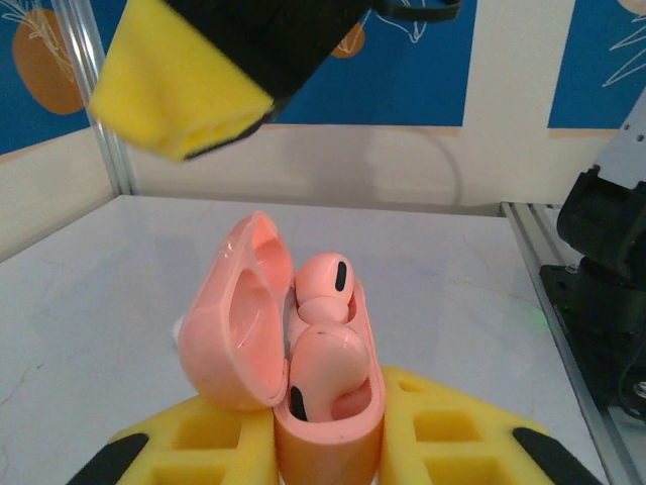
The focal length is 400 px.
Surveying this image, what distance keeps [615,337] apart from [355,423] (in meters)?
0.397

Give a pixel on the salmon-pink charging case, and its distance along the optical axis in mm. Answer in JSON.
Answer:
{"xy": [328, 434], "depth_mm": 65}

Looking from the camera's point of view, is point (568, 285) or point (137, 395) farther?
point (568, 285)

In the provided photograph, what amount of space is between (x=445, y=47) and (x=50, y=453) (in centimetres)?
65.7

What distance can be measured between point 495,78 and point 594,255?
36.4cm

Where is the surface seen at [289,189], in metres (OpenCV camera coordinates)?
(-0.064, -0.098, 0.746)

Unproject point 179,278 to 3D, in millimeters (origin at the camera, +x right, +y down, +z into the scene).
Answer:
(-183, 46, 503)

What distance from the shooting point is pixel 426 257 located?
522 millimetres

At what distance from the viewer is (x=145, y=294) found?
1.556 feet

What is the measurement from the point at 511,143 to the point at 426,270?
0.935 feet

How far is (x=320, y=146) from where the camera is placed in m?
0.696

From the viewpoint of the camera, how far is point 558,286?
442 millimetres

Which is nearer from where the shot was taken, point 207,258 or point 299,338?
point 299,338

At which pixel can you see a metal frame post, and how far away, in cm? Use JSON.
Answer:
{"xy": [85, 51], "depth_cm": 69.3}

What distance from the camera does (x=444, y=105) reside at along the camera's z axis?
2.036 feet

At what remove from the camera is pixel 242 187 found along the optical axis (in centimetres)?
76.6

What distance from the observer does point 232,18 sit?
0.145 metres

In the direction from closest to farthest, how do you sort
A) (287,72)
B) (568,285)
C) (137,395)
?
(287,72) → (137,395) → (568,285)

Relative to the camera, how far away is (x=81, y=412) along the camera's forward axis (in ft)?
1.076
